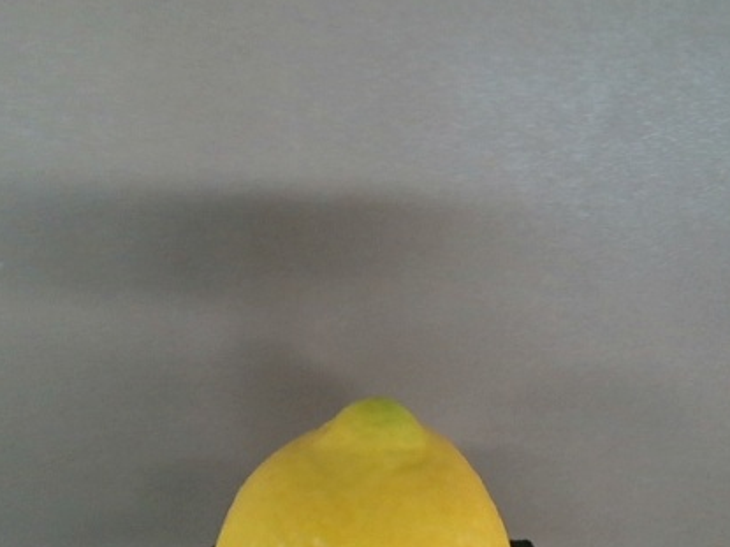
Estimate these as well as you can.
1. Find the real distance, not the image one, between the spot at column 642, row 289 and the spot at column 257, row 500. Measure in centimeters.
12.9 centimetres
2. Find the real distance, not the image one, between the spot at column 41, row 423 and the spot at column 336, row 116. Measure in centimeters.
13.8 centimetres
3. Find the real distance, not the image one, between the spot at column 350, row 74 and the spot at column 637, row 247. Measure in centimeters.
9.6 centimetres
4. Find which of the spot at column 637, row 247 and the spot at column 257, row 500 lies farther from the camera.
the spot at column 637, row 247
